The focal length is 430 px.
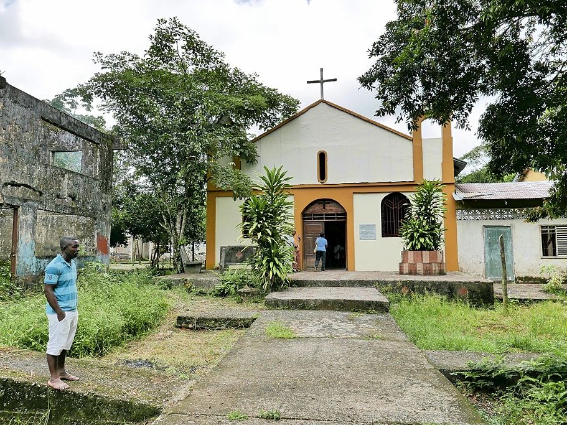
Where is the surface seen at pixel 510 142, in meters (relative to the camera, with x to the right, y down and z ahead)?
(3.03, -0.93, 5.78)

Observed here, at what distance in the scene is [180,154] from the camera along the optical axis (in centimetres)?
1232

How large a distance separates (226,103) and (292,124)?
2593mm

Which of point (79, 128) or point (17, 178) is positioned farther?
point (79, 128)

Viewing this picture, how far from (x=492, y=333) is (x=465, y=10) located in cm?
466

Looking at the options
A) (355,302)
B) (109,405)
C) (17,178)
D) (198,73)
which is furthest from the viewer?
(198,73)

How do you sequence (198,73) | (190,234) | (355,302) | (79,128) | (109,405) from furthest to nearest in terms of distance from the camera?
(190,234) > (198,73) > (79,128) > (355,302) > (109,405)

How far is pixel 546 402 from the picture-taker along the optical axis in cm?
327

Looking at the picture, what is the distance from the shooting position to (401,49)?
7.36 metres

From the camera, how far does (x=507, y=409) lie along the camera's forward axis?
335 cm

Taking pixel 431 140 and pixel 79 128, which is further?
pixel 431 140

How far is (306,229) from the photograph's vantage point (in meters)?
13.8

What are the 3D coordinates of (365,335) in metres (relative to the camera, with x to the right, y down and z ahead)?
(0.91, 1.37, 4.78)

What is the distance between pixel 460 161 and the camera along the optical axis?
1471cm

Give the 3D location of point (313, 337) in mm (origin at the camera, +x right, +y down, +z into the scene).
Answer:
(334, 1378, 4696)

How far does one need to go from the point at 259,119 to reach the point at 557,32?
10209mm

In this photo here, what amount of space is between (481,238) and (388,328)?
31.7 ft

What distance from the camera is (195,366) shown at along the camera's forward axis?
4512 millimetres

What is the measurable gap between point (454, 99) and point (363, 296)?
334 cm

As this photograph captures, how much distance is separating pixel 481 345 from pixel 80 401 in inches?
166

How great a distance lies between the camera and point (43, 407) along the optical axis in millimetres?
3319

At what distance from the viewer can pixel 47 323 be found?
5.08 metres

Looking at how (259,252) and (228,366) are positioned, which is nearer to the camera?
(228,366)
